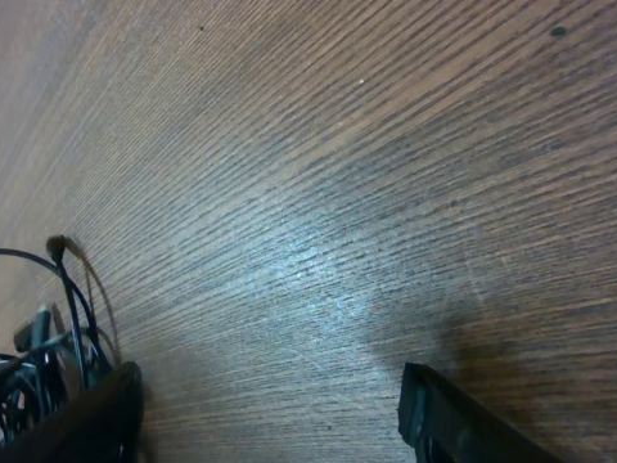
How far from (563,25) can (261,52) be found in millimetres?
91

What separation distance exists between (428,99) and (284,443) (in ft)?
0.374

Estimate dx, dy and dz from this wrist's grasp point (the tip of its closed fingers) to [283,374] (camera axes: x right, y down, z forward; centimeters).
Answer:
(-0.1, 1.3, 4.3)

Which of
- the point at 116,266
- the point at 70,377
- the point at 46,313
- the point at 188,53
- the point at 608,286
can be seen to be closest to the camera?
the point at 608,286

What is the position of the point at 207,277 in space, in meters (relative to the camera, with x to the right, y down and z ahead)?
(-0.040, 0.018, 0.162)

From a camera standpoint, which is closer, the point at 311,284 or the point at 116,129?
the point at 311,284

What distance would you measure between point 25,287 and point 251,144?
25.1 cm

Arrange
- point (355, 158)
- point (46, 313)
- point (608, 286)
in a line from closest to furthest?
1. point (608, 286)
2. point (355, 158)
3. point (46, 313)

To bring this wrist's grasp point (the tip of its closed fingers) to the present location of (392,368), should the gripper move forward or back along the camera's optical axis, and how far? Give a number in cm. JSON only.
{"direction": "forward", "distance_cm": 1.9}

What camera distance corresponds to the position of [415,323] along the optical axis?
0.110 metres

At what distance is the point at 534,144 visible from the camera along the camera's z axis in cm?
9.4

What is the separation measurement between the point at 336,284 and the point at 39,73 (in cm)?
28.7

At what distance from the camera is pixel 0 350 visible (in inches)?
13.05

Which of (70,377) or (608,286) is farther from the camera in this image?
(70,377)

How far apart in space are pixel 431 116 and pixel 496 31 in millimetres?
23

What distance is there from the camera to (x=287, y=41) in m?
0.138

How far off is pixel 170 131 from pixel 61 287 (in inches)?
5.66

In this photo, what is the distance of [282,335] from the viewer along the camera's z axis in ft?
0.453

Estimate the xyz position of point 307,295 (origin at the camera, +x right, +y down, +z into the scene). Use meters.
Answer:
(0.000, 0.020, 0.132)

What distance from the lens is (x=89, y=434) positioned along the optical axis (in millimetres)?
65

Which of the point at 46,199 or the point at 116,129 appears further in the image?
the point at 46,199

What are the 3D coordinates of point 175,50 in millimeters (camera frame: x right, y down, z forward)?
(-58, -79, 178)

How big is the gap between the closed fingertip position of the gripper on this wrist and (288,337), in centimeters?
4.2

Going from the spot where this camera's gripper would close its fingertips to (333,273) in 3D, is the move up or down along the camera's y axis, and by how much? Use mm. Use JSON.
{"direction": "up", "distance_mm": 22}

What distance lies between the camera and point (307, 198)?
132mm

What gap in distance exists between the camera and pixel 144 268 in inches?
7.53

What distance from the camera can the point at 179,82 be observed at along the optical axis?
17.5 centimetres
